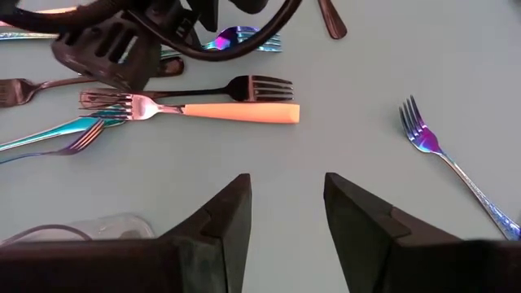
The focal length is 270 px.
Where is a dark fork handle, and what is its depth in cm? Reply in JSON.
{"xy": [337, 28], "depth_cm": 28.3}
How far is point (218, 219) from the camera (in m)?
0.069
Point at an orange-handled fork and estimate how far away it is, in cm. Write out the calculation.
Position in the image: (140, 108)
Edges: (121, 107), (299, 111)
Apparent size = √((299 - 121)² + (111 - 107)²) = 178 px
Actual size ≈ 17.0 cm
Depth = focal length × actual size / apparent size = 270 × 17.0 / 178 = 25.8 cm
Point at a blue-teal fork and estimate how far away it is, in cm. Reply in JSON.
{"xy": [420, 135], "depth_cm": 28.0}
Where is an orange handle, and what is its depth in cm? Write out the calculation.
Position in the image: (263, 112)
Edges: (183, 111), (299, 113)
Apparent size = √((299 - 183)² + (113 - 111)²) = 116 px
Actual size ≈ 11.1 cm
Depth = focal length × actual size / apparent size = 270 × 11.1 / 116 = 25.8 cm
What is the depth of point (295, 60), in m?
0.278
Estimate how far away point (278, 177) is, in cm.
26.6
